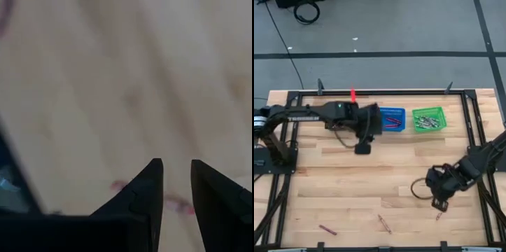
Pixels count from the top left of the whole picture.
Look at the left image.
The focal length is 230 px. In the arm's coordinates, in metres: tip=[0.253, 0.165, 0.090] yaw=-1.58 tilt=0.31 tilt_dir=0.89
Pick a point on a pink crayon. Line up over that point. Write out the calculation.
Pink crayon: at (173, 199)
Where the gripper would land: (196, 129)
Error right in the image ~ -0.020 m
Error up in the image ~ -0.071 m
Image right, in the arm's axes = (cos(yaw), sin(yaw)) = (cos(-1.58), sin(-1.58)) = (-0.009, -1.000)
Image up, in the arm's axes = (-sin(yaw), cos(yaw)) = (1.000, -0.009)
Move = error right * image right + error up * image up = -0.020 * (-0.009, -1.000) + (-0.071) * (1.000, -0.009) = (-0.071, 0.021) m
Goal = tip + move = (0.253, 0.165) + (-0.071, 0.021) = (0.182, 0.186) m
Distance to move = sqrt((-0.071)**2 + 0.021**2) = 0.074 m
Lined up to begin with (within 0.02 m)? 0.074 >= 0.02, so no
